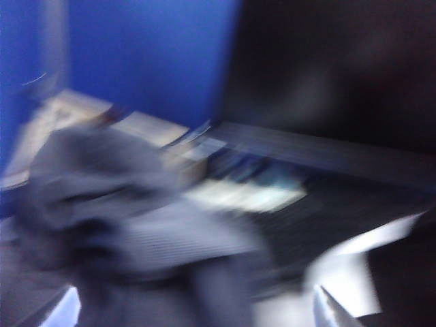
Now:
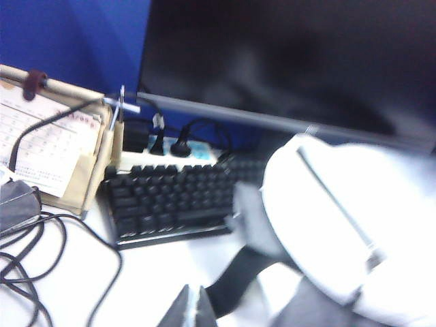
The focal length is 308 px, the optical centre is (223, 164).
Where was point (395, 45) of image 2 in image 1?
out of view
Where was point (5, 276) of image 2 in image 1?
out of view
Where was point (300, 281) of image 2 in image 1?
out of view
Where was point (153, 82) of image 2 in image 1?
[239, 108]
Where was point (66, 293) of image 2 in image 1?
out of view
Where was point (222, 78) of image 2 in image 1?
[319, 101]
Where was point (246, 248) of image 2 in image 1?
out of view
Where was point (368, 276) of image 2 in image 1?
out of view
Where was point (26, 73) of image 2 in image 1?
[110, 105]
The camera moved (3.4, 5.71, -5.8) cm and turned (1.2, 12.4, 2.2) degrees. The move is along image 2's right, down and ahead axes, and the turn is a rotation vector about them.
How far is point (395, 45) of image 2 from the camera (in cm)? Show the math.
Match in image 1: out of view, so can't triangulate
Estimated depth ≈ 51.8 cm
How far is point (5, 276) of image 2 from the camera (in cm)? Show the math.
Match in image 1: out of view, so can't triangulate
Estimated depth ≈ 30.3 cm
